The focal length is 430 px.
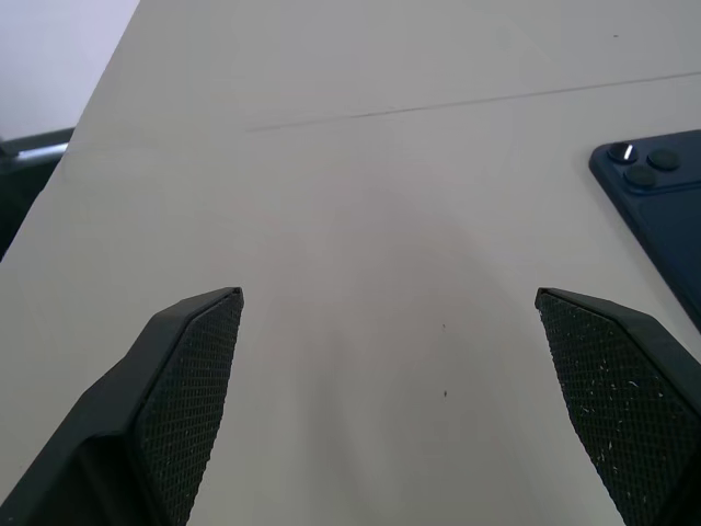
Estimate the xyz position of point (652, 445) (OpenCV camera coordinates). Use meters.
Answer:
(0.045, 0.027, 0.064)

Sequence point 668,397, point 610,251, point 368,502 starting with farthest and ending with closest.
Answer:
point 610,251
point 368,502
point 668,397

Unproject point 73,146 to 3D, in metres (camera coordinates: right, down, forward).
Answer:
(-0.201, -0.086, 0.310)

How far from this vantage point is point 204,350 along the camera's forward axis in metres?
0.078

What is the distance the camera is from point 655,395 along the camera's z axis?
6.3 cm

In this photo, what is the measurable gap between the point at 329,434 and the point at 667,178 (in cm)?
20.8

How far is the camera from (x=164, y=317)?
75 mm

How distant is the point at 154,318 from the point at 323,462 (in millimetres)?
89

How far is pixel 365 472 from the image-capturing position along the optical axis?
0.137 metres

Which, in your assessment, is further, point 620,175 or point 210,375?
point 620,175

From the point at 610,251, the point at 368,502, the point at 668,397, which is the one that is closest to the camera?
the point at 668,397

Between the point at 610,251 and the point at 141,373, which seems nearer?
the point at 141,373

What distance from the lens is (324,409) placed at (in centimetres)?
15.3

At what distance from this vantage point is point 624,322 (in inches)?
2.86

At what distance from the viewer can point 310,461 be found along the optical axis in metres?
0.139

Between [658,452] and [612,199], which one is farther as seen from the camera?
[612,199]

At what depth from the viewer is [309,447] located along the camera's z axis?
0.143m

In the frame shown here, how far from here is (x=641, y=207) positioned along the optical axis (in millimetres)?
208

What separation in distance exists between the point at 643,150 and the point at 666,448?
0.222 meters

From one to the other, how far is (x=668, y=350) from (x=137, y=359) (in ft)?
0.268

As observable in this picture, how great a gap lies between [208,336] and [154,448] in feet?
0.079

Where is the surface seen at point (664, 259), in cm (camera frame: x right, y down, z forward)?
(14.0, -0.3, 19.0)

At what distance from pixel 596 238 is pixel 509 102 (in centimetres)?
12.4
